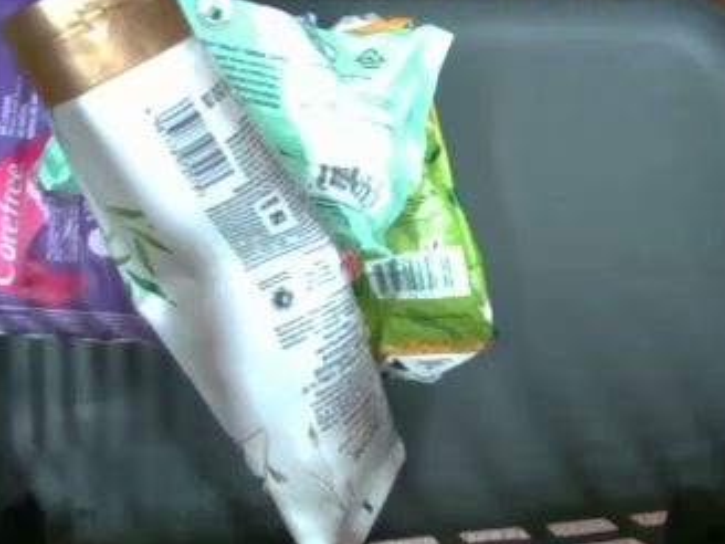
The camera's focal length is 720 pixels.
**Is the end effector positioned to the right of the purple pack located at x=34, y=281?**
Yes.

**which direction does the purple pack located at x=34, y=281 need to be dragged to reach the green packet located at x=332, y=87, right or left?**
Right.

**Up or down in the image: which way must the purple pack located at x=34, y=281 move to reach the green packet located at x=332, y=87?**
Up.

